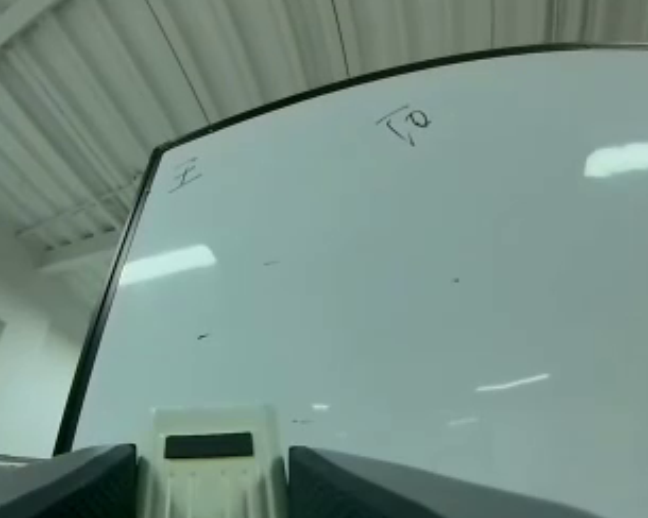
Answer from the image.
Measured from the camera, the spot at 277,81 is 142.6 centimetres away.
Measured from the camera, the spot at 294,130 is 35.8 centimetres away.
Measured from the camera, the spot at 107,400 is 19.5 centimetres away.
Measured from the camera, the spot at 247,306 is 22.8 centimetres away.
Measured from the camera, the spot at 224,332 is 21.8 centimetres away.
